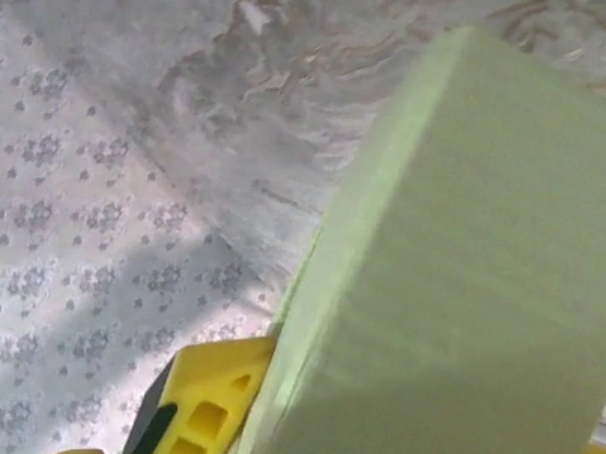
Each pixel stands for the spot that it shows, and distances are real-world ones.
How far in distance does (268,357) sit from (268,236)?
1.374 ft

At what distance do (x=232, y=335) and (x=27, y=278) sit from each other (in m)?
0.282

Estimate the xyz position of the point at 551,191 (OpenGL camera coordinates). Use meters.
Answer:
(0.032, 0.005, -0.075)

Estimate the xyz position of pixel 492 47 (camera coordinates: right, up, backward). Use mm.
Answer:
(24, 23, -74)

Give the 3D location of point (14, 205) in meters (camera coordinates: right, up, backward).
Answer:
(-0.372, 0.028, -0.769)

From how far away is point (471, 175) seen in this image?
7.5 centimetres

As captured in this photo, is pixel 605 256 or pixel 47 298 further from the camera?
pixel 47 298

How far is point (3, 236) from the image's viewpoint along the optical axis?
762 mm

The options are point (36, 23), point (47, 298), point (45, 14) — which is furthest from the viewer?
point (47, 298)

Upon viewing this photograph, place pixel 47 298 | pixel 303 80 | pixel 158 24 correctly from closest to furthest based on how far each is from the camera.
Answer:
pixel 303 80, pixel 158 24, pixel 47 298

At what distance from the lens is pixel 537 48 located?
0.570 feet

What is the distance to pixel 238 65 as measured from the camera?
351mm

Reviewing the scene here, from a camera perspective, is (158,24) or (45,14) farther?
(45,14)

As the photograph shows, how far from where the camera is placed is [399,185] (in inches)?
2.96

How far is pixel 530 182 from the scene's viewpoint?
7.5cm

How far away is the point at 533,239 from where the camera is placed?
0.075m

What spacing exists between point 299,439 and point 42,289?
2.550ft

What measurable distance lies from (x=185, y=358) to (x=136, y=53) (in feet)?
1.174

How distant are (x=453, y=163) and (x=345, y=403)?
0.034 meters

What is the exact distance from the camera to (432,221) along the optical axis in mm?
75

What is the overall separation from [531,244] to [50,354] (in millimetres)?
801

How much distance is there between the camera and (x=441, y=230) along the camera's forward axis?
7.5cm

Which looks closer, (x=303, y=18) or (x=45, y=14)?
(x=303, y=18)
